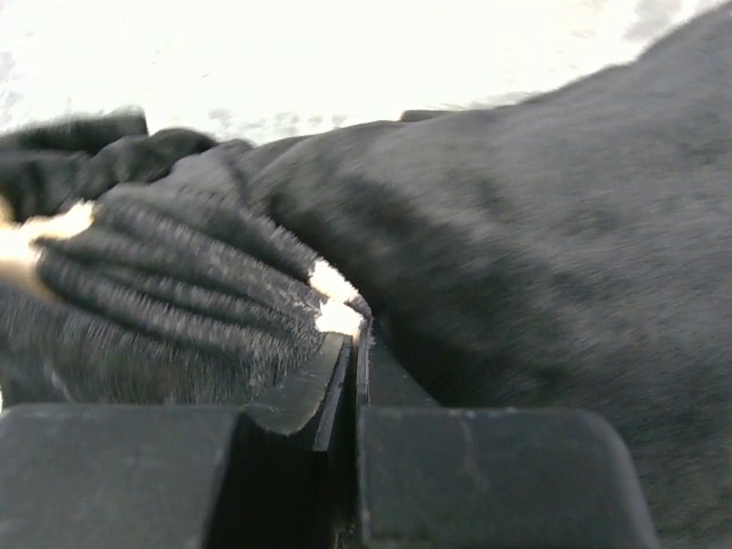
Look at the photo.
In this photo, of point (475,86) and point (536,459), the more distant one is point (475,86).
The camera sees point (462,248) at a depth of 6.4 in.
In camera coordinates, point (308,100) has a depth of 14.3 in.
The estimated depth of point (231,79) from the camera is 14.9 in.
